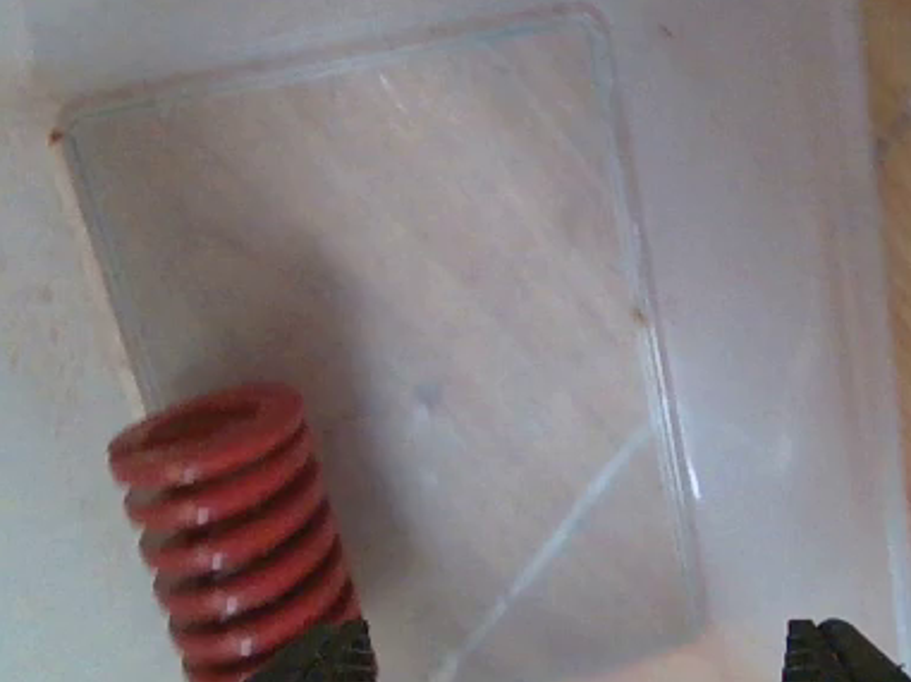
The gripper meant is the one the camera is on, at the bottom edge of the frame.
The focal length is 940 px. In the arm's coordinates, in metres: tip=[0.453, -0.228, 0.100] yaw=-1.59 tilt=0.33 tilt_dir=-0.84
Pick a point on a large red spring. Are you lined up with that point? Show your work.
Large red spring: at (221, 470)
Where the gripper would land: (470, 430)
Gap right in the picture: about -0.040 m
Gap up in the picture: about 0.006 m, ignoring height (the point only appears below the landing spot because of the viewpoint)
Picture right, in the arm's axes = (cos(yaw), sin(yaw)) = (cos(-1.59), sin(-1.59)) = (-0.019, -1.000)
Picture up, in the arm's axes = (-sin(yaw), cos(yaw)) = (1.000, -0.019)
Move = gap right * picture right + gap up * picture up = -0.040 * (-0.019, -1.000) + 0.006 * (1.000, -0.019) = (0.007, 0.040) m
New position = tip + move = (0.453, -0.228) + (0.007, 0.040) = (0.460, -0.188) m
Length of the move = sqrt(0.007^2 + 0.040^2) = 0.041 m
Lined up (within 0.02 m)? 0.041 >= 0.02, so no
